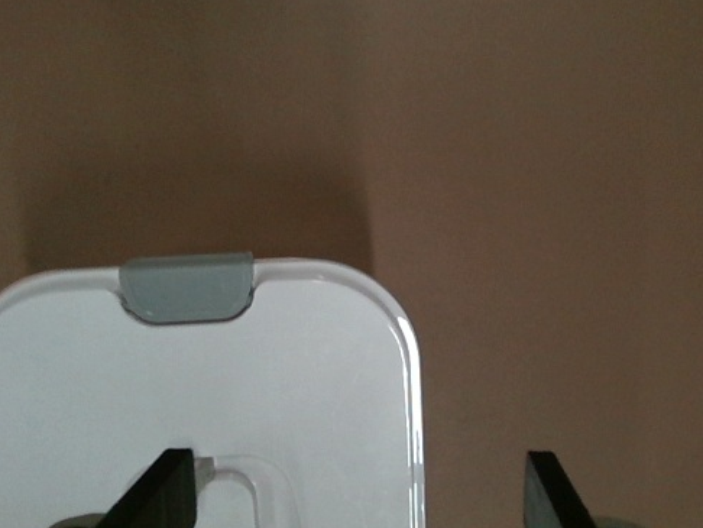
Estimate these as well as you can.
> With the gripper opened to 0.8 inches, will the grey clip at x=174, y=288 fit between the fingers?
No.
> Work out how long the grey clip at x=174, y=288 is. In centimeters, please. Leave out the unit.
6.3
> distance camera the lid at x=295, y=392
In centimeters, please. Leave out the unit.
29.9
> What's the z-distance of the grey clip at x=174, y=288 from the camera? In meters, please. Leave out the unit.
0.276
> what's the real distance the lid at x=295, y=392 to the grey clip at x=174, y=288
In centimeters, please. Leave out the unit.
8.3
